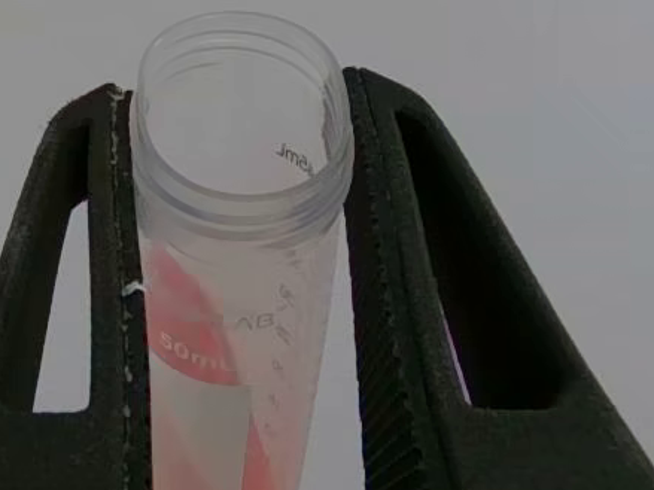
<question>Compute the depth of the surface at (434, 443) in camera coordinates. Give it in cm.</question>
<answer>Close to 8.4 centimeters.</answer>
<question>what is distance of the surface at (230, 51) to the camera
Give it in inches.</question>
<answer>Somewhere near 5.0 inches.</answer>
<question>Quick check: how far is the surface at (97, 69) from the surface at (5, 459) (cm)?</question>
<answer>My estimate is 33.0 centimeters.</answer>
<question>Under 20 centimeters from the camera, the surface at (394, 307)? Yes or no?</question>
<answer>Yes</answer>
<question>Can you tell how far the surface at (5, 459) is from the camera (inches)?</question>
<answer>Somewhere near 3.0 inches.</answer>
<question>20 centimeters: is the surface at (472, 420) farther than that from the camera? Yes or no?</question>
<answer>No</answer>
